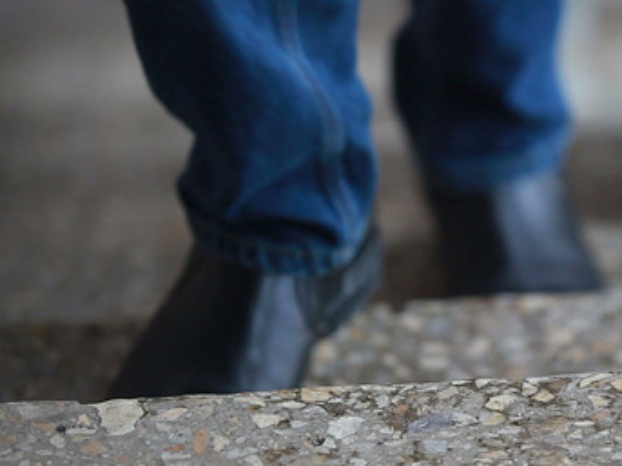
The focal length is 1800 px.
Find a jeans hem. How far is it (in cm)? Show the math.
Pixel: (269, 251)
Edge pixels: (194, 238), (347, 262)
Apparent span = √((347 − 194)² + (262 − 238)²) = 155 px
Real span ≈ 14.2 cm
Depth = focal length × real span / apparent span = 1800 × 14.2 / 155 = 164.9 cm
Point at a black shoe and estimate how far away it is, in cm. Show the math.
Pixel: (243, 325)
Edge pixels: (109, 390), (381, 274)
Apparent span = √((381 − 109)² + (390 − 274)²) = 296 px
Real span ≈ 27.4 cm
Depth = focal length × real span / apparent span = 1800 × 27.4 / 296 = 166.6 cm
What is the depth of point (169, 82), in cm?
155.7
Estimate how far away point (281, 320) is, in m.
1.676
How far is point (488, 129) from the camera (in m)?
2.036
